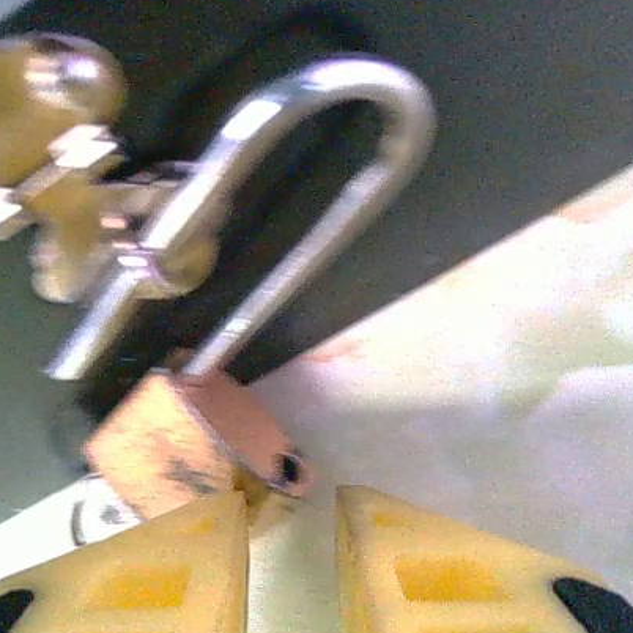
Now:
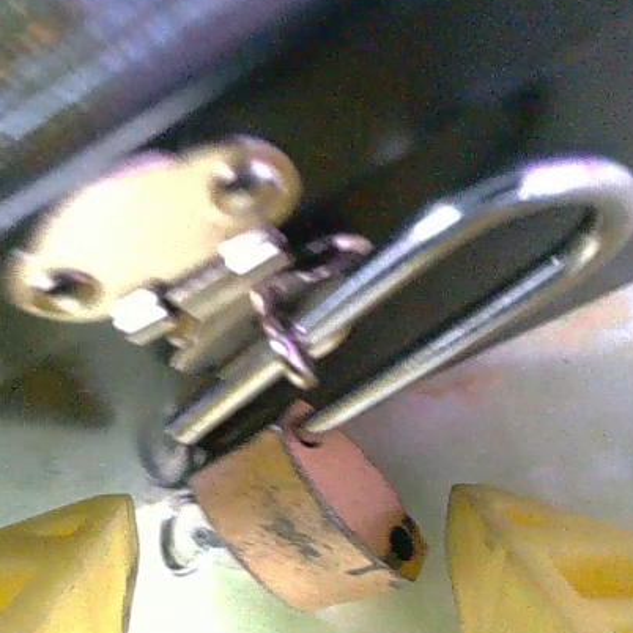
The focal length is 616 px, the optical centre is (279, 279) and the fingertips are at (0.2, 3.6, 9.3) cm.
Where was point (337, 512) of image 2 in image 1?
[228, 443]
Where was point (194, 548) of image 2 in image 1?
[103, 525]
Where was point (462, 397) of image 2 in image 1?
[349, 362]
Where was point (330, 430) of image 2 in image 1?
[212, 372]
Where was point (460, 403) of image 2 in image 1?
[346, 368]
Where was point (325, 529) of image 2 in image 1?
[217, 462]
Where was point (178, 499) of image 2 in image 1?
[88, 480]
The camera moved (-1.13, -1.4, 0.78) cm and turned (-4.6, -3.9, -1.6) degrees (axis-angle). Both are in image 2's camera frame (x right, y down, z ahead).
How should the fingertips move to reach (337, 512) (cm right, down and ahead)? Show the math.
In image 1: (228, 443)
Lens distortion: small
Without the rotation = (228, 443) rotated by (4.6, 3.9, 1.6) degrees = (267, 390)
Shift in y = 390 - 512 = -122 px
Pixels from centre = 390 - 279 = 111 px
Depth = (focal length * move down - pixels from centre * move ahead) / shift = (616 * (-1.4) - 111 * 0.78) / (-122) = (-862.4 - 86.58) / (-122) = -948.98 / (-122) = 7.8 cm
Right of the camera = (x - centre x) * depth / focal length = (337 - 279) * 7.8 / 616 = 0.7 cm
Down from the camera = (y - centre y) * depth / focal length = (512 - 279) * 7.8 / 616 = 3.0 cm
From the fingertips = (right, down, depth) - fingertips = (0.7, 3.0, 7.8) - (0.2, 3.6, 9.3) = (0.5, -0.6, -1.5) cm
Would closing now pinch that exact spot? maybe
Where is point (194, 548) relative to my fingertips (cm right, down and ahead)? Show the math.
In image 1: (103, 525)
Lens distortion: small
Without the rotation = (103, 525) rotated by (4.6, 3.9, 1.6) degrees = (146, 462)
Shift in y = 462 - 548 = -86 px
Pixels from centre = 462 - 279 = 183 px
Depth = (focal length * move down - pixels from centre * move ahead) / shift = (616 * (-1.4) - 183 * 0.78) / (-86) = (-862.4 - 142.74) / (-86) = -1005.14 / (-86) = 11.7 cm
Right of the camera = (x - centre x) * depth / focal length = (194 - 279) * 11.7 / 616 = -1.6 cm
Down from the camera = (y - centre y) * depth / focal length = (548 - 279) * 11.7 / 616 = 5.1 cm
From the fingertips = (right, down, depth) - fingertips = (-1.6, 5.1, 11.7) - (0.2, 3.6, 9.3) = (-1.8, 1.5, 2.4) cm
Would closing now pinch that exact spot? no
